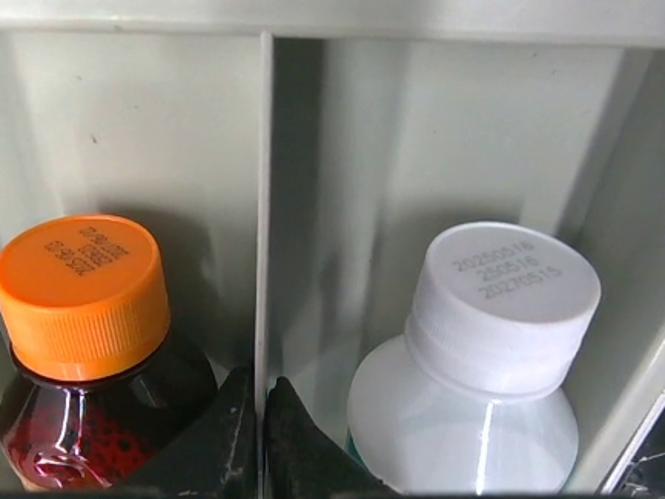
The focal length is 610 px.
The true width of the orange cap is 3 cm.
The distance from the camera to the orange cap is 12 cm.
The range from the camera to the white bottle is 13 cm.
